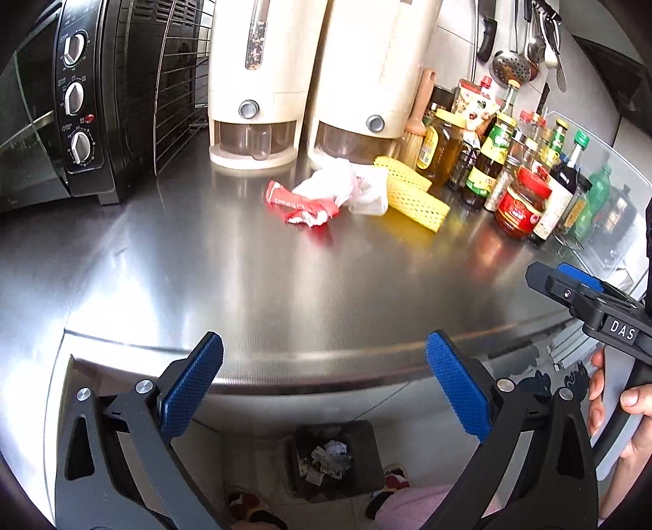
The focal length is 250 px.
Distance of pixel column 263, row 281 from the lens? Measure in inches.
7.9in

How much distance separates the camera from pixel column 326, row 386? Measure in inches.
6.0in

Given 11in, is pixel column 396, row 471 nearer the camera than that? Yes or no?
no

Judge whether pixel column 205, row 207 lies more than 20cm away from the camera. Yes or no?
yes

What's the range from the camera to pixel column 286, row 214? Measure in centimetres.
26.1cm

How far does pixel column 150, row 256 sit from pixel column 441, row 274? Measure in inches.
11.5in

